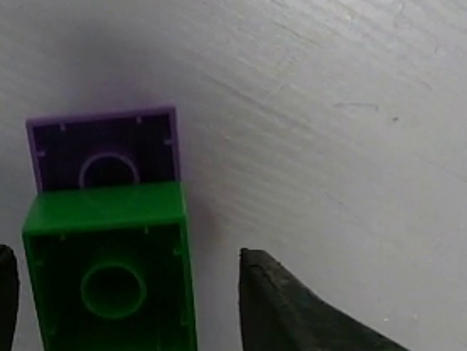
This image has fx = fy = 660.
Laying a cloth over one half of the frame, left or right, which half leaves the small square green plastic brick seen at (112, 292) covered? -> left
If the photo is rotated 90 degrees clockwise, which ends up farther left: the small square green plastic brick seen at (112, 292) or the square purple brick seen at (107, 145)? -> the small square green plastic brick
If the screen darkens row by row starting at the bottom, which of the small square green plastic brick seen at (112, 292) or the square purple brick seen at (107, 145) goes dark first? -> the small square green plastic brick
